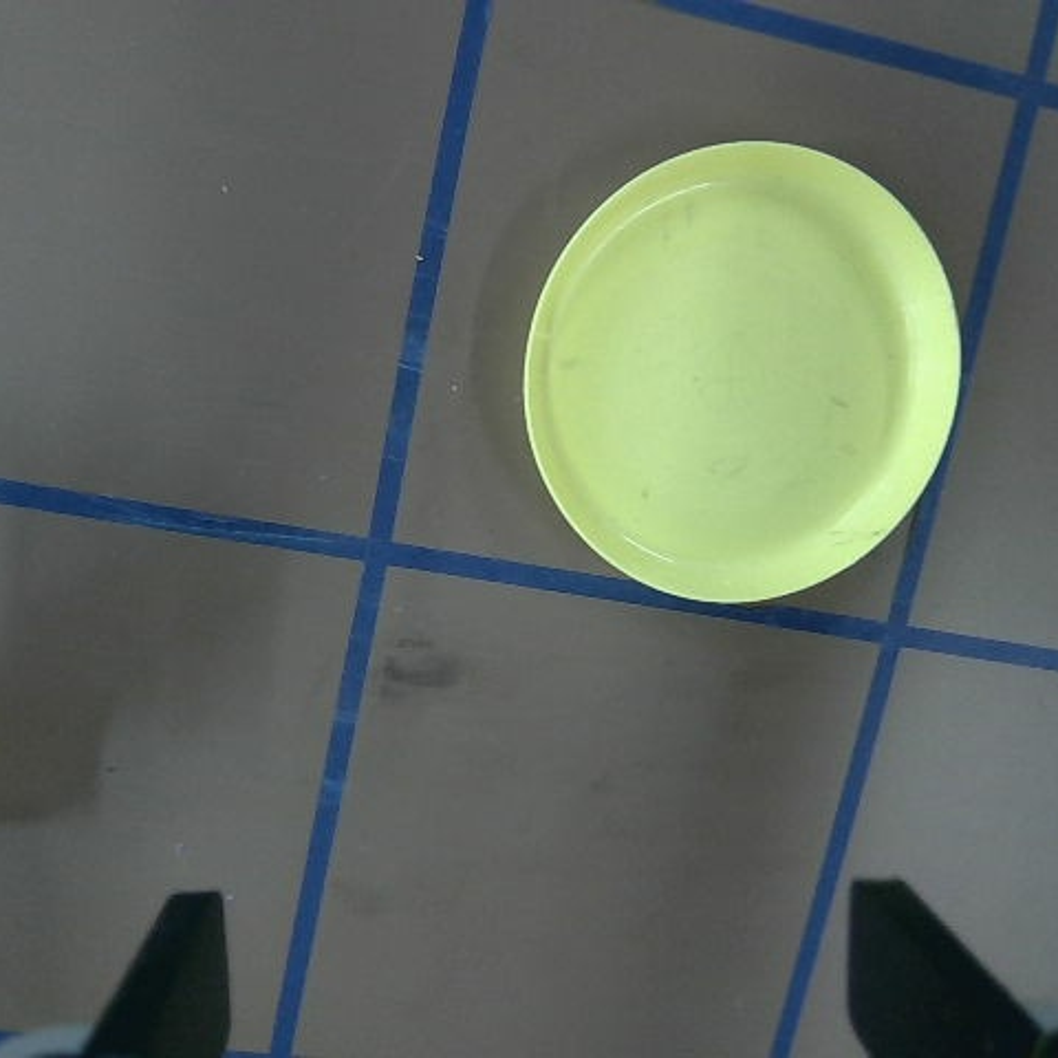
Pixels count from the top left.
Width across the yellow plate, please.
It measures about 18.3 cm.
